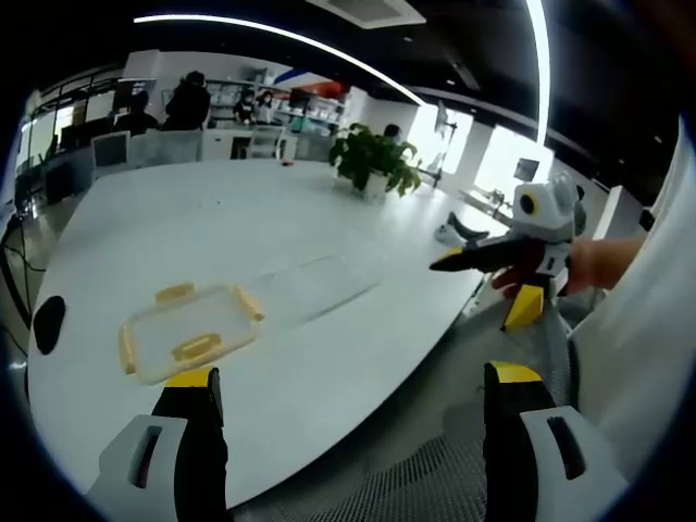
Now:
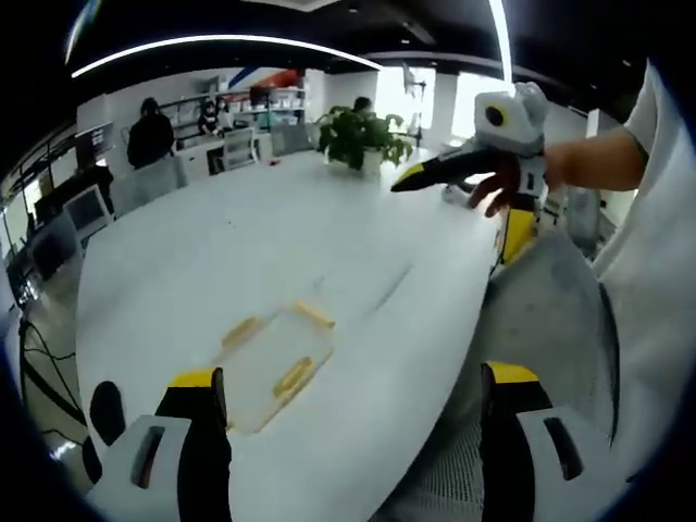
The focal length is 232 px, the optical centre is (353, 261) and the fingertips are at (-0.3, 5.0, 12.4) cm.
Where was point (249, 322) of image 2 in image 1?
[187, 288]
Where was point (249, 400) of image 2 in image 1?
[155, 355]
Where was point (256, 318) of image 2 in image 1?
[195, 286]
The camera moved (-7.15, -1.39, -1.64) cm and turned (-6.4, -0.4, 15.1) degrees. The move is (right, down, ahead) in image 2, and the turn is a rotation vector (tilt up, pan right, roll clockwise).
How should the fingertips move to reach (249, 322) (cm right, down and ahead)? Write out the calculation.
Match in image 1: (187, 288)
Lens distortion: too large to triangulate
Depth ~ 26.8 cm
Right of the camera ~ -13.3 cm
Down from the camera ~ 7.8 cm
From the fingertips = (right, down, depth) - fingertips = (-13.3, 7.8, 26.8) - (-0.3, 5.0, 12.4) = (-13.0, 2.8, 14.4) cm
Is that point where the fingertips would close? no
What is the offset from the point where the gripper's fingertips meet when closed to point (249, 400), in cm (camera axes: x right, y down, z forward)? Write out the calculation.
Match in image 1: (155, 355)
Lens distortion: too large to triangulate
Depth ~ 20.7 cm
Right of the camera ~ -11.7 cm
Down from the camera ~ 15.7 cm
From the fingertips = (right, down, depth) - fingertips = (-11.7, 15.7, 20.7) - (-0.3, 5.0, 12.4) = (-11.4, 10.7, 8.3) cm
Is that point where the fingertips would close? no
